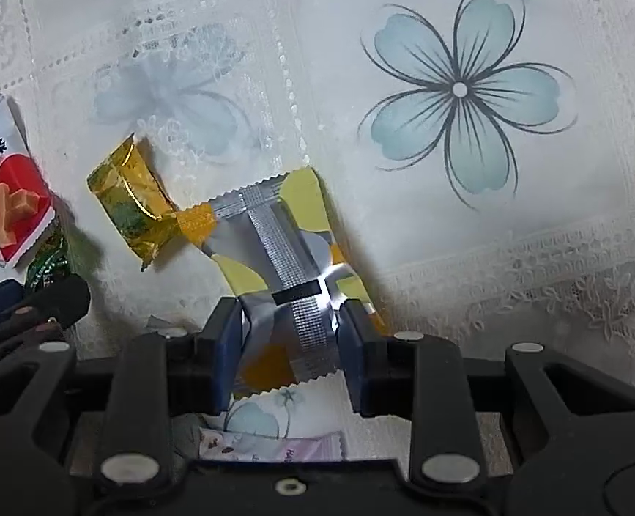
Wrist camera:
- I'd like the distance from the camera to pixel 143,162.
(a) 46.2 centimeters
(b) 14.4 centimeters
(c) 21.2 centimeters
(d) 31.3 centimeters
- (c)
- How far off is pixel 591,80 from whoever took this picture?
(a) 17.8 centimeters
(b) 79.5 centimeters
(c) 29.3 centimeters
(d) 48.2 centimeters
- (a)
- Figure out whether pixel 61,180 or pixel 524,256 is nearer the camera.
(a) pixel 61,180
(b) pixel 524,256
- (b)
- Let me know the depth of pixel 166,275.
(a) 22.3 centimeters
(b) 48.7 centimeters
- (a)
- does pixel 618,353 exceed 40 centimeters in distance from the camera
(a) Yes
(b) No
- (b)
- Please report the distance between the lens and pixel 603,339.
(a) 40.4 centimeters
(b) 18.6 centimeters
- (b)
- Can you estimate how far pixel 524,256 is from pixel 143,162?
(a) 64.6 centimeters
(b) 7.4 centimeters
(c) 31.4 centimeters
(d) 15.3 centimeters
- (d)
